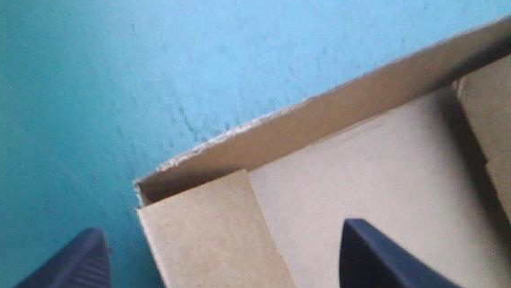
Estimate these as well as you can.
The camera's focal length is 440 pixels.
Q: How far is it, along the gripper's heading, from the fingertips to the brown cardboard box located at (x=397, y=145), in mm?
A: Approximately 204 millimetres
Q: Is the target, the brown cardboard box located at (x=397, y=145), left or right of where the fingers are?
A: Right
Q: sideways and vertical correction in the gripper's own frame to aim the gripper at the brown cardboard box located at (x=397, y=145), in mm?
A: Right: 132 millimetres; down: 49 millimetres
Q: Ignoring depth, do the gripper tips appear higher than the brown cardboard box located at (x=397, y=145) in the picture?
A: No
